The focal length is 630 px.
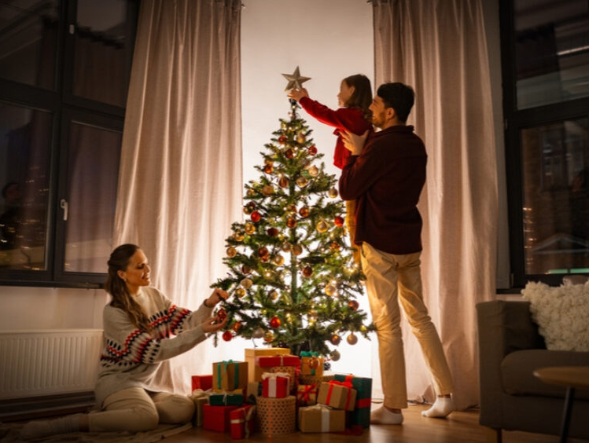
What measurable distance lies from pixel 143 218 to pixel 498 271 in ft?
7.69

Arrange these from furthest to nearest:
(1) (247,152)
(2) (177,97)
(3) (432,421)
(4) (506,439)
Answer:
1. (1) (247,152)
2. (2) (177,97)
3. (3) (432,421)
4. (4) (506,439)

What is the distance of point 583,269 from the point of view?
392cm

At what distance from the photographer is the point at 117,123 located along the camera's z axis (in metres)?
4.26

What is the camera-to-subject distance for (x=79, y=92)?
411cm

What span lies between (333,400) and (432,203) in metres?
1.73

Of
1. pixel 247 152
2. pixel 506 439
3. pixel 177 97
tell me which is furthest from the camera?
pixel 247 152

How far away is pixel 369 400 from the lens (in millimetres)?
3011

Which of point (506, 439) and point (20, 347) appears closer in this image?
point (506, 439)

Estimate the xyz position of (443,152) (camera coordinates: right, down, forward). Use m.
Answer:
(0.98, -0.45, 4.17)

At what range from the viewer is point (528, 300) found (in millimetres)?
2610

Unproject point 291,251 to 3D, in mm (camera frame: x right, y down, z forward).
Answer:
(-17, 162, 3380)

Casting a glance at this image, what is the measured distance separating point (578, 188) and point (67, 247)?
10.6ft

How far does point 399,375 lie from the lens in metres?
3.05

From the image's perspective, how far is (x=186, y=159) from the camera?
4.33m

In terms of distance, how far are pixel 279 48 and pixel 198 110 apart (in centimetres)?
110

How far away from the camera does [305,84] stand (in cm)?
526

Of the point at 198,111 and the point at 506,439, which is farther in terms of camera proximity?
the point at 198,111

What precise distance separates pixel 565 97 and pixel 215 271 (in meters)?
2.60

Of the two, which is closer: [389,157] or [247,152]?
[389,157]

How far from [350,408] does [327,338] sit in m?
0.44

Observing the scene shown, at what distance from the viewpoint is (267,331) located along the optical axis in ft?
10.9

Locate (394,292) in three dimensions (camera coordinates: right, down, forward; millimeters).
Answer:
(495, 352, 3138)
